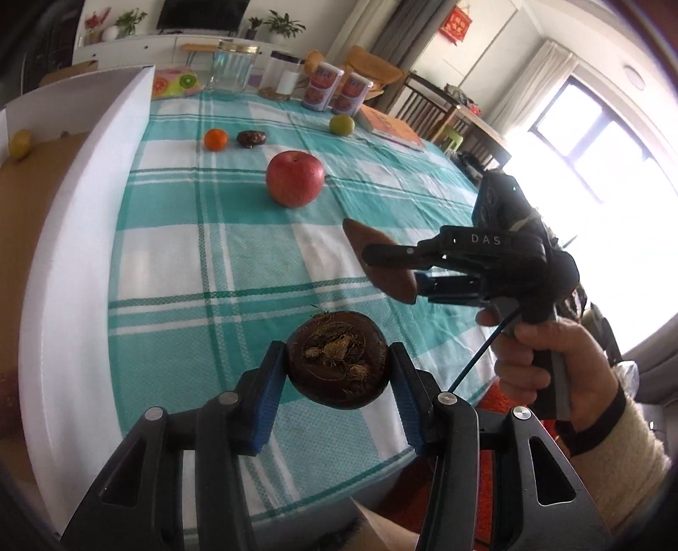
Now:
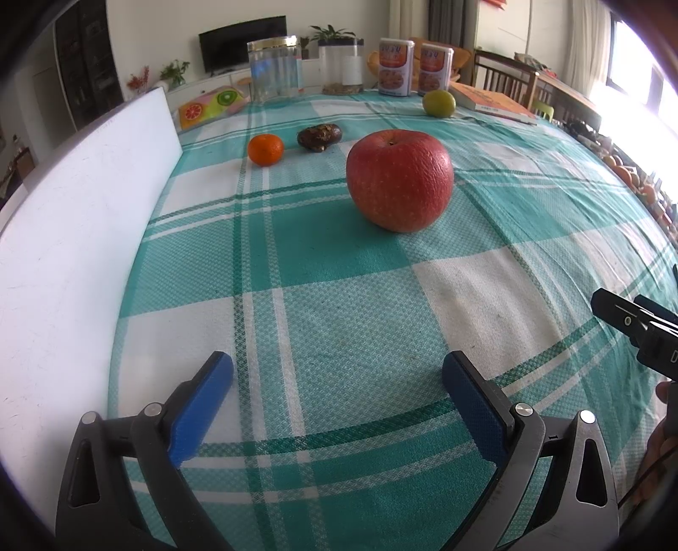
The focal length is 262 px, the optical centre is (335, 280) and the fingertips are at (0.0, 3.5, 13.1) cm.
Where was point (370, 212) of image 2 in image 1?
[275, 194]
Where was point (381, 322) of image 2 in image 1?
[272, 246]
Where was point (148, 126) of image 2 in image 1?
[141, 99]
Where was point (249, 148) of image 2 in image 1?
[205, 136]
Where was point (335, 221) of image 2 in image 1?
[255, 194]
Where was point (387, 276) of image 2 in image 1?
[277, 226]
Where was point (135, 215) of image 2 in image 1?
[126, 165]
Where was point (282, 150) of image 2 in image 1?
[226, 142]
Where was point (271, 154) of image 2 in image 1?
[220, 145]
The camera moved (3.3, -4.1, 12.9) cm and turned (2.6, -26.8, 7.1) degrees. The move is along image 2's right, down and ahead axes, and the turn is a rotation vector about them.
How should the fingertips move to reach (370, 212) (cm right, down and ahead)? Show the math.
Same point in image 1: (275, 194)
Lens distortion: too large to triangulate
Depth by eye ≈ 14.2 cm
Right of the camera ≈ 2.0 cm
Down from the camera ≈ -3.8 cm
Offset = (right, down, depth) - fingertips = (2.0, -3.8, 14.2) - (0.0, 3.5, 13.1) = (2.0, -7.3, 1.1) cm
Between the fingers? no
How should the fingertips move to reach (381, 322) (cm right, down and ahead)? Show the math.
Same point in image 1: (272, 246)
Lens distortion: small
With the camera's turn undone = (272, 246) rotated by (-2.6, 26.8, -7.1) degrees = (394, 259)
Parallax in y = 259 - 322 = -63 px
Pixels from centre = 259 - 280 = -21 px
Depth = (focal length · move down - pixels from centre · move ahead) / parallax = (262 · (-4.1) - (-21) · 12.9) / (-63) = (-1074.2 - (-270.9)) / (-63) = -803.3 / (-63) = 12.8 cm
Right of the camera = (x - centre x) · depth / focal length = (381 - 335) · 12.8 / 262 = 2.2 cm
Down from the camera = (y - centre y) · depth / focal length = (322 - 280) · 12.8 / 262 = 2.1 cm
Offset = (right, down, depth) - fingertips = (2.2, 2.1, 12.8) - (0.0, 3.5, 13.1) = (2.2, -1.4, -0.3) cm
Between the fingers? maybe
